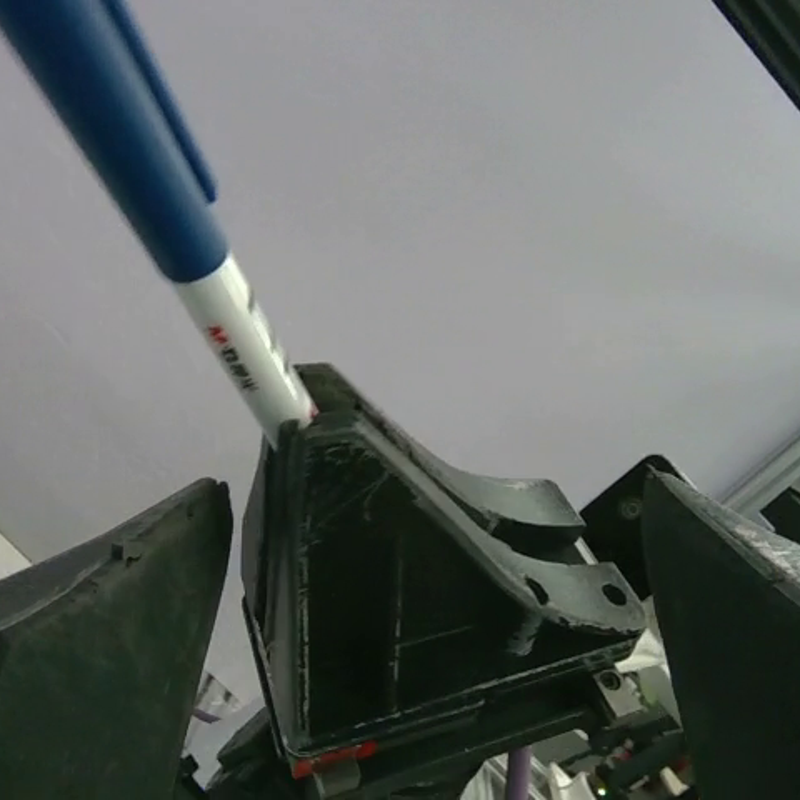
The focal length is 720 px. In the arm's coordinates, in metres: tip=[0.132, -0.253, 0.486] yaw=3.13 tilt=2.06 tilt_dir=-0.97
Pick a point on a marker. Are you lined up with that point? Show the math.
Marker: pixel (75, 40)
Where the gripper would land if it went straight down: (410, 514)
Error right in the picture ≈ -0.074 m
Error up in the picture ≈ -0.064 m (measured parallel to the ground, though from here the point appears above the landing spot)
Picture right, in the arm's axes = (cos(yaw), sin(yaw)) = (cos(3.13), sin(3.13)) = (-1.000, 0.012)
Picture up, in the arm's axes = (-sin(yaw), cos(yaw)) = (-0.012, -1.000)
Move = error right × picture right + error up × picture up = -0.074 × (-1.000, 0.012) + (-0.064) × (-0.012, -1.000) = (0.075, 0.063) m
Target = tip + move = (0.132, -0.253) + (0.075, 0.063) = (0.207, -0.190) m
Length of the move = √(0.075² + 0.063²) = 0.098 m
Lined up (within 0.02 m)? 0.098 ≥ 0.02, so no
